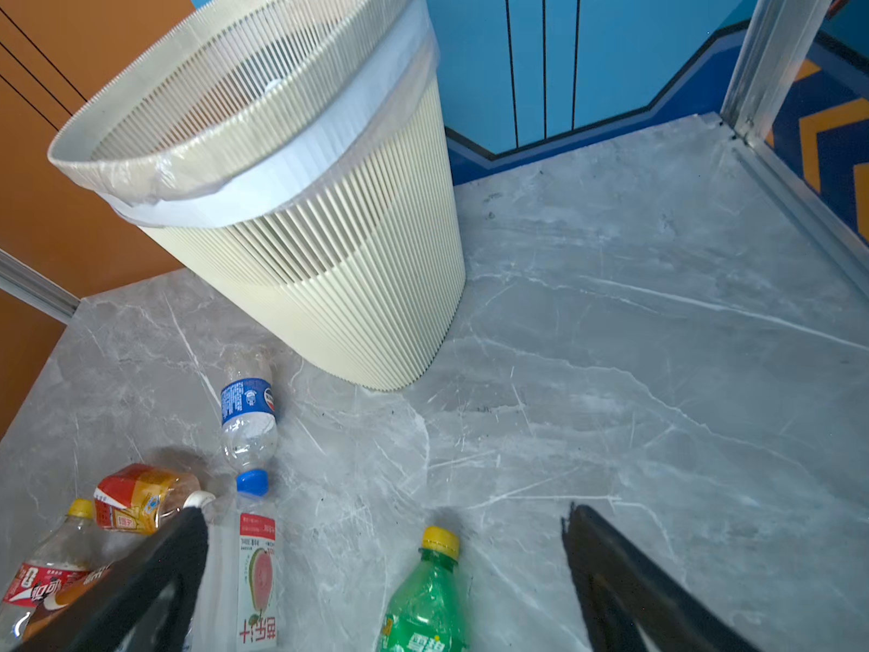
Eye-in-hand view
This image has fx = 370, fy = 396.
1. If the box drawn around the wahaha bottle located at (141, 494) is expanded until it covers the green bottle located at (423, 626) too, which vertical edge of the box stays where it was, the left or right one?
left
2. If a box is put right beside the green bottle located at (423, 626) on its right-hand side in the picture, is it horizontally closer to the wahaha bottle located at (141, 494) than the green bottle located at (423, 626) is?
no
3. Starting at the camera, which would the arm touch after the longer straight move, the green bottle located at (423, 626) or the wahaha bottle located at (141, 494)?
the wahaha bottle
